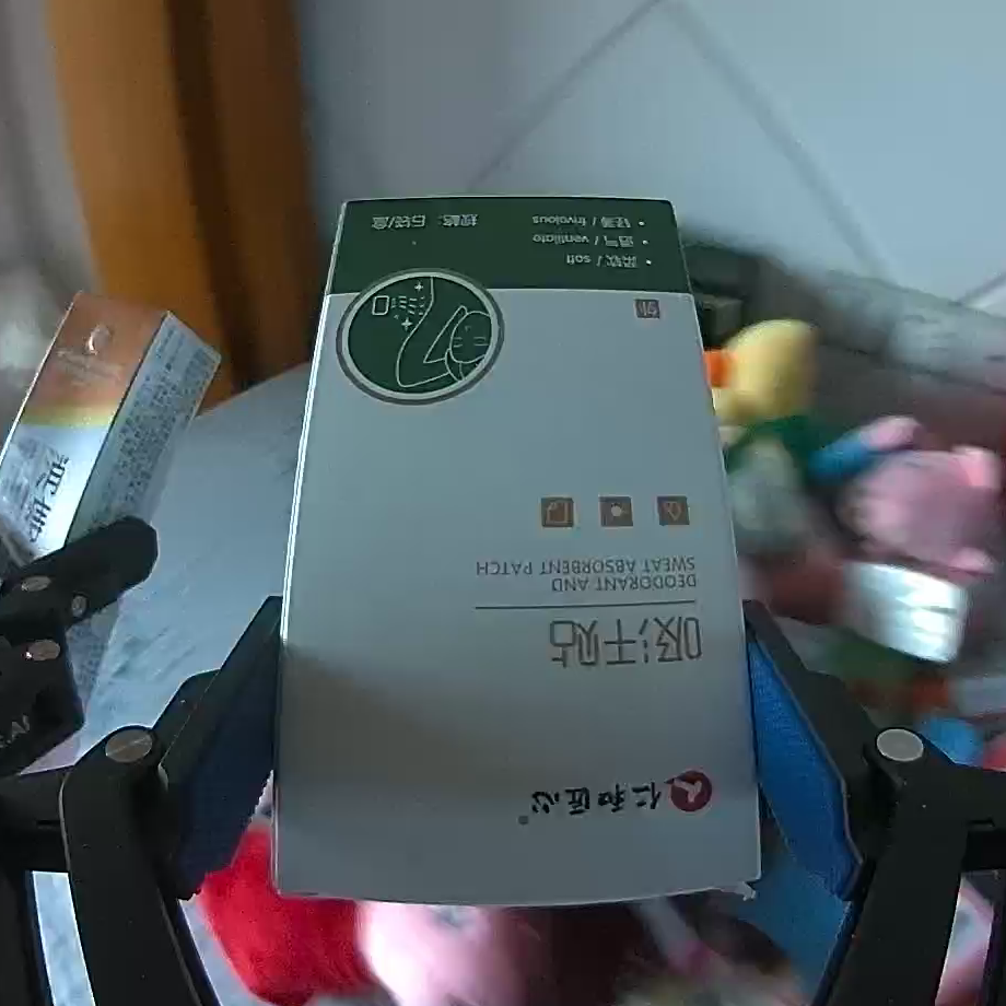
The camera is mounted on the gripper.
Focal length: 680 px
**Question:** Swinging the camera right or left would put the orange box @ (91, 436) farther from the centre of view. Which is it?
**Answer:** Right.

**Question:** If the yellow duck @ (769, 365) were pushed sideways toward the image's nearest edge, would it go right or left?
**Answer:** Right.

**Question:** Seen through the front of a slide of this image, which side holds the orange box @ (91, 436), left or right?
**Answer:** Left.

